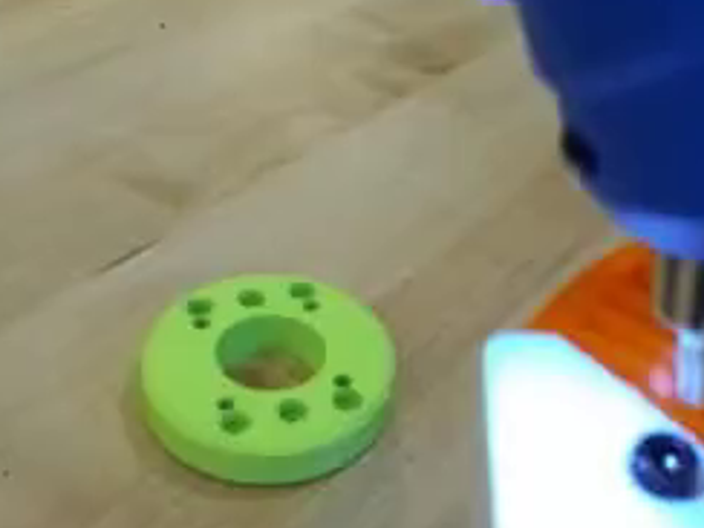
Work out whether the point at (x=116, y=220) or the point at (x=24, y=90) is the more distant one. Answer in a sentence. In this photo, of the point at (x=116, y=220) and the point at (x=24, y=90), the more distant one is the point at (x=24, y=90).
camera to the point at (x=598, y=232) longer than camera to the point at (x=44, y=33)? Write 1 for yes and 0 for no. 0
Quick one: depth of the point at (x=408, y=301)? Roughly is fine. Answer in a sentence. The point at (x=408, y=301) has a depth from the camera of 431 millimetres.
what is distance of the point at (x=200, y=344) to the camera
Roughly is fine. Answer in a sentence. Seen from the camera, the point at (x=200, y=344) lies at a depth of 376 millimetres.
